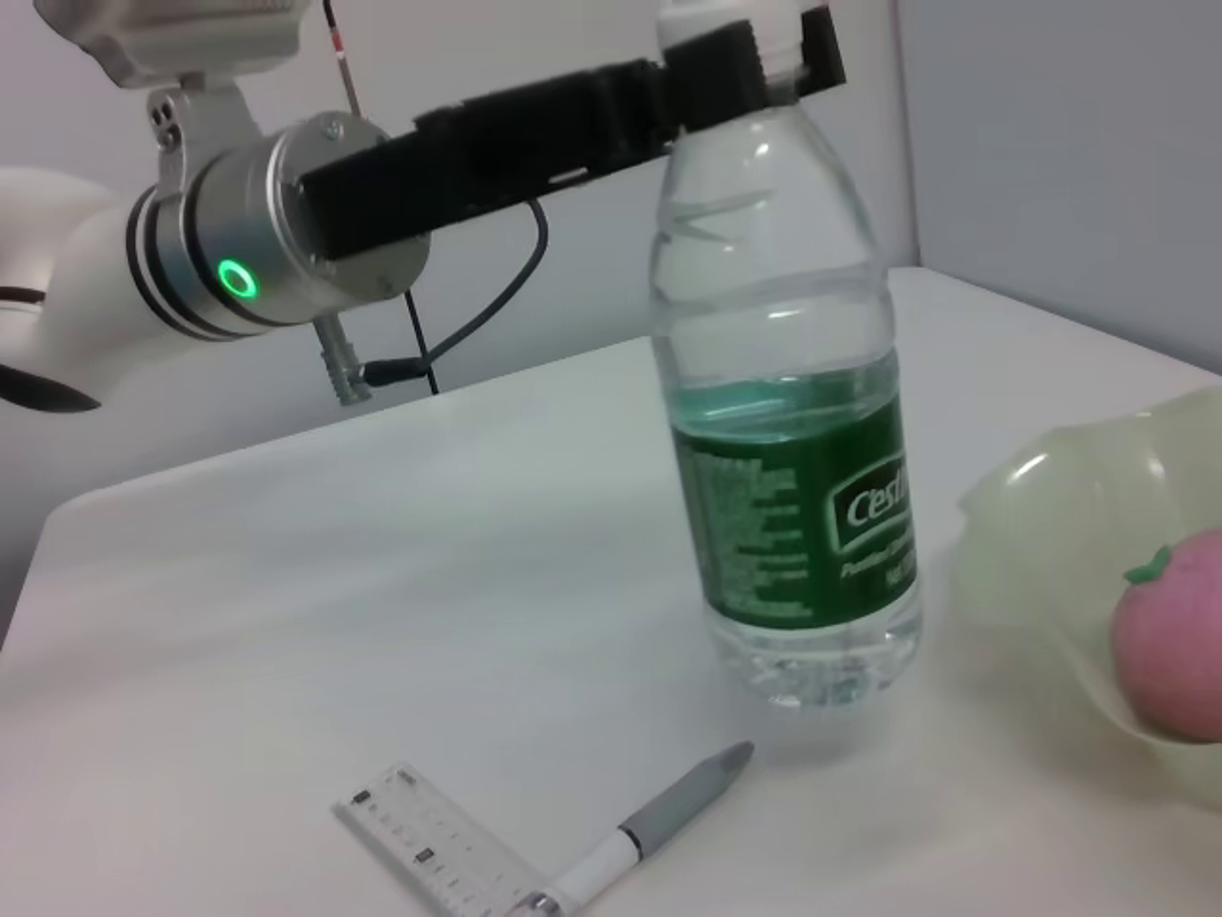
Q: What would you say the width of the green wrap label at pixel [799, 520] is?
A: 5.7 cm
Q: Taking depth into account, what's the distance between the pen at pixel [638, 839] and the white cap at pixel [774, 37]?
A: 22.7 cm
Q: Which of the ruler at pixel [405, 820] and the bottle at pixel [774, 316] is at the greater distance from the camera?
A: the ruler
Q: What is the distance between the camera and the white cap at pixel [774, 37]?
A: 26.4 cm
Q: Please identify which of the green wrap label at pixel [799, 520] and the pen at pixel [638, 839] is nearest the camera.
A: the green wrap label
